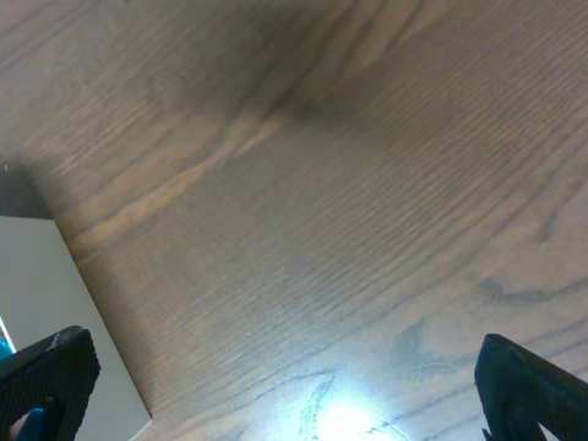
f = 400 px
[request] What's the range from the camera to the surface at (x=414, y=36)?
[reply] 30.5 centimeters
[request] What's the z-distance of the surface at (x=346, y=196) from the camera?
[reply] 30.5 centimeters
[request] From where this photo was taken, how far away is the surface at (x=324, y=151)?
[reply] 30.9 centimeters
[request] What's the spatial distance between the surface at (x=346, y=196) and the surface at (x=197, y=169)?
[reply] 12.1 centimeters
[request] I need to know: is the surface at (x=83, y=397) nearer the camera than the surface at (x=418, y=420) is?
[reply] yes
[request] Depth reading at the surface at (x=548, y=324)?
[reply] 28.1 centimeters
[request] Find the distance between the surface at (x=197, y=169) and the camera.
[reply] 32.1 centimeters
